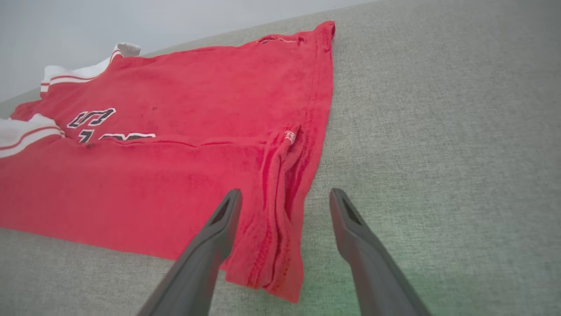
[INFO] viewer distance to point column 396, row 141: 6 inches
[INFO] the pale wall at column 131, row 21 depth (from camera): 17 inches
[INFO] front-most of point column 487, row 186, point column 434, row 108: point column 487, row 186
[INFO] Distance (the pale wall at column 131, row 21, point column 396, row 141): 22 inches
